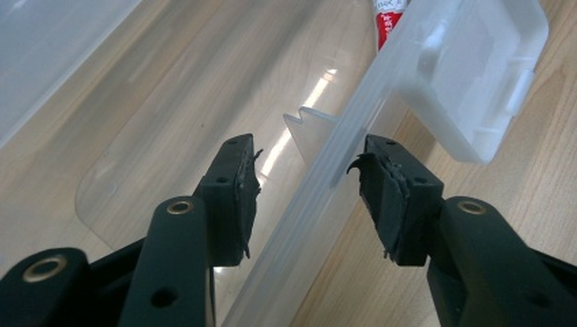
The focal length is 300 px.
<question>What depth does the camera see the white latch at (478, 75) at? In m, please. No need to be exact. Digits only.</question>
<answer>0.11</answer>
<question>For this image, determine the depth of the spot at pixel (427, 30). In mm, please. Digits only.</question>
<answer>80</answer>
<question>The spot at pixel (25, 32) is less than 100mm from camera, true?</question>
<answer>no</answer>
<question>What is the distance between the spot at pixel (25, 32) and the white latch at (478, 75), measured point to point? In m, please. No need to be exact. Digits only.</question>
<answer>0.38</answer>
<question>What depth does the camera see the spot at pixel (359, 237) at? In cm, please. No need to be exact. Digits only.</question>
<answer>16</answer>
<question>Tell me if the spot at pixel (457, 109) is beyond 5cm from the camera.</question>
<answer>yes</answer>
